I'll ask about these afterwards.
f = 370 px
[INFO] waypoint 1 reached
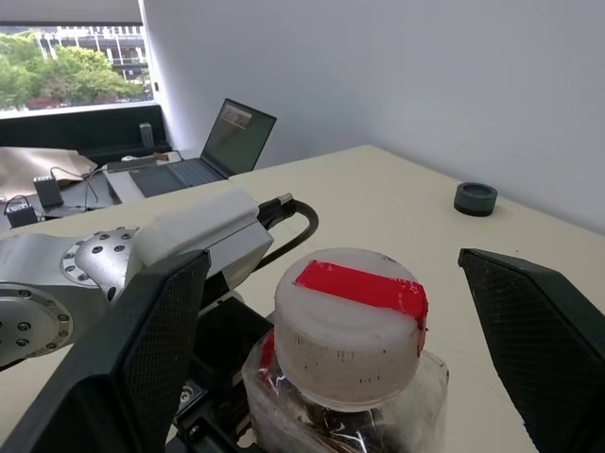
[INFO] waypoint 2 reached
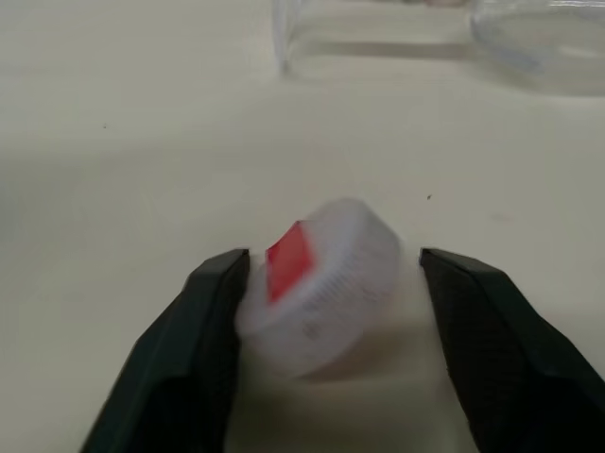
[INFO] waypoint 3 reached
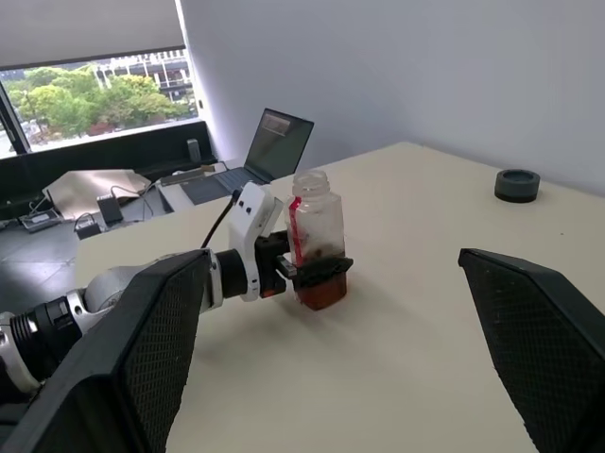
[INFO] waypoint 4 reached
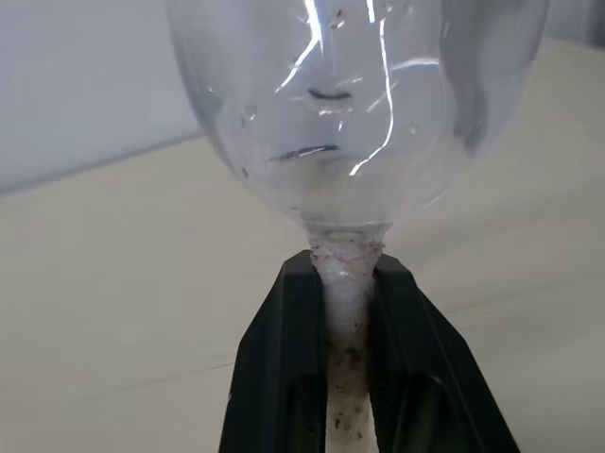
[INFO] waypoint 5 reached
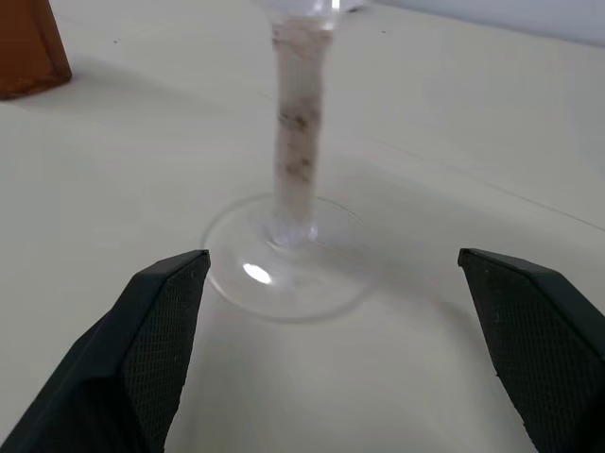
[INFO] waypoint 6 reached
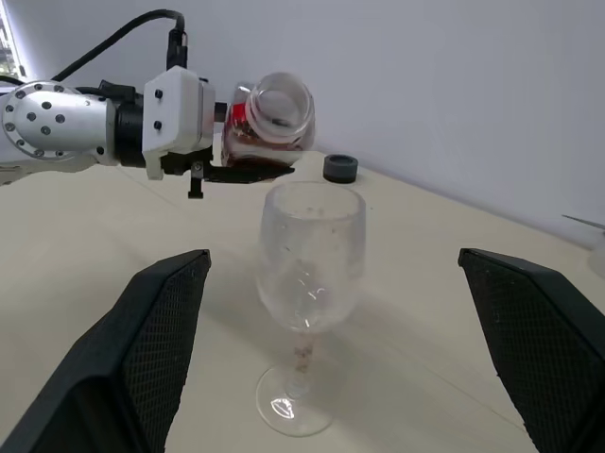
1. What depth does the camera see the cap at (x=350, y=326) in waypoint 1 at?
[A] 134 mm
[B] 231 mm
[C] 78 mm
C
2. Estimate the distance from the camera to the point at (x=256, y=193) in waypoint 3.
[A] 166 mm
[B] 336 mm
B
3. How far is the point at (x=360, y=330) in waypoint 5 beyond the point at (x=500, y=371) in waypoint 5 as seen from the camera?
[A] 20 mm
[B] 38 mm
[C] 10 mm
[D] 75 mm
B
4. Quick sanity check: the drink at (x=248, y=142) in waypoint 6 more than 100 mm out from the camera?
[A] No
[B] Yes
B
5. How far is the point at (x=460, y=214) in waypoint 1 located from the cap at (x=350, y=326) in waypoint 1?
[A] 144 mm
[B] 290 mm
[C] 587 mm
C
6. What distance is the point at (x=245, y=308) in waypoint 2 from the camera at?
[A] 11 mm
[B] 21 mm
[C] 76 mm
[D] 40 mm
C
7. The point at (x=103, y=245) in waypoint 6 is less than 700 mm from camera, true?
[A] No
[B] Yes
B
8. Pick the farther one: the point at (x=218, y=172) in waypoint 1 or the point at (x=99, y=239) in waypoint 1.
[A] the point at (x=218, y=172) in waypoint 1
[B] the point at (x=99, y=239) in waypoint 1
A
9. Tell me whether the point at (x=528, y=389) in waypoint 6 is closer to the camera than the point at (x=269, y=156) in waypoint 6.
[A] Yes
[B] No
A
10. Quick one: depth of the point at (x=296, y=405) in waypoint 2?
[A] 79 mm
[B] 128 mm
A
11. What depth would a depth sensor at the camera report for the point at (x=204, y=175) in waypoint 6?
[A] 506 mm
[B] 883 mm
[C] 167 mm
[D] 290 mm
D
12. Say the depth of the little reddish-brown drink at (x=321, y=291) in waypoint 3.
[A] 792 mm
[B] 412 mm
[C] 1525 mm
B
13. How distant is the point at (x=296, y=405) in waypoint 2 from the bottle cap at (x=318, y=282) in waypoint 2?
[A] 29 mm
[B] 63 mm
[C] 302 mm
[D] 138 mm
A
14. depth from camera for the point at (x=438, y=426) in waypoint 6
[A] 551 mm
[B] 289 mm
B
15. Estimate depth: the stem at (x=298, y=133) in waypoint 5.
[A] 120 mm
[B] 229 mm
A
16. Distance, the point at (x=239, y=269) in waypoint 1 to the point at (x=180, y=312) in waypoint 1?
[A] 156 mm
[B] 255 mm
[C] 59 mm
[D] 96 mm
C
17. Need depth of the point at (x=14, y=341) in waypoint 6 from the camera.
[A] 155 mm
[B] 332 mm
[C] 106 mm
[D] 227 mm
B
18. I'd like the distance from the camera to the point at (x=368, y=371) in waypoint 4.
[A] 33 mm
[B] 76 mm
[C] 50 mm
B
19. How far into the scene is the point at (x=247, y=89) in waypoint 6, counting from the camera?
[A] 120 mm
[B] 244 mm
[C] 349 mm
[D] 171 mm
B
